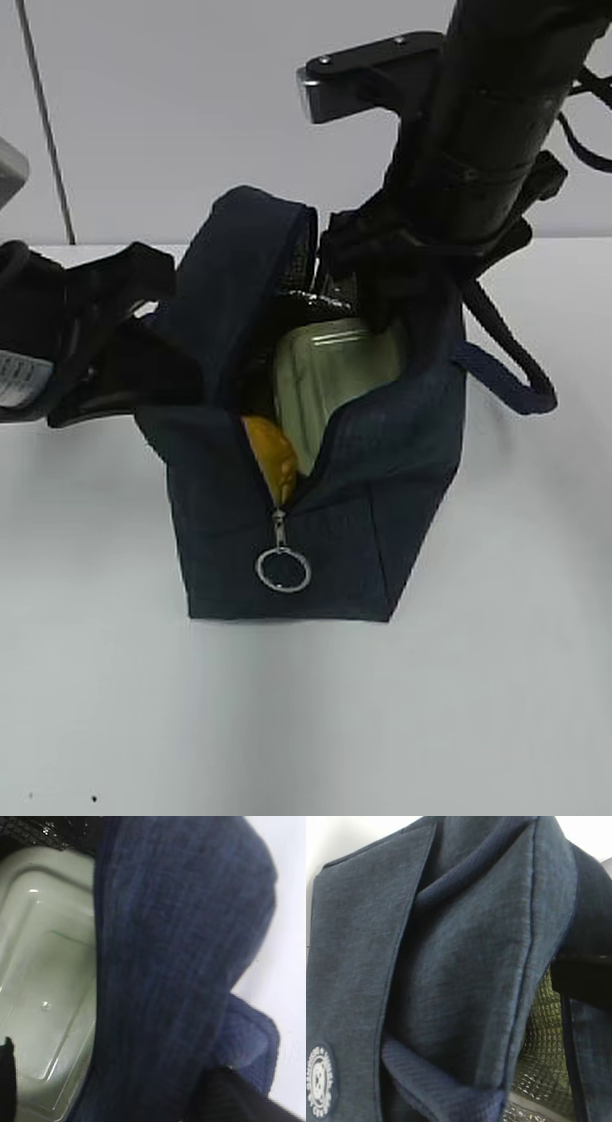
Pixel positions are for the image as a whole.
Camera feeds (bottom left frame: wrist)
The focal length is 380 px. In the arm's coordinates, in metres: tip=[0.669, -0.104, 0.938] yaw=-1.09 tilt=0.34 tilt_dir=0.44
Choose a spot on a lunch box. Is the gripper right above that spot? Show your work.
Lunch box: at (23, 996)
Spot straight below the gripper: (95, 1032)
Error right in the picture ~ -0.033 m
Error up in the picture ~ 0.017 m
Picture right, in the arm's axes = (cos(yaw), sin(yaw)) = (cos(-1.09), sin(-1.09)) = (0.462, -0.887)
Picture up, in the arm's axes = (-sin(yaw), cos(yaw)) = (0.887, 0.462)
Move = error right * picture right + error up * picture up = -0.033 * (0.462, -0.887) + 0.017 * (0.887, 0.462) = (0.000, 0.037) m
Target = tip + move = (0.669, -0.104) + (0.000, 0.037) = (0.669, -0.067) m
Distance to move = sqrt(0.000**2 + 0.037**2) = 0.037 m
Lined up (within 0.02 m)? 0.037 >= 0.02, so no
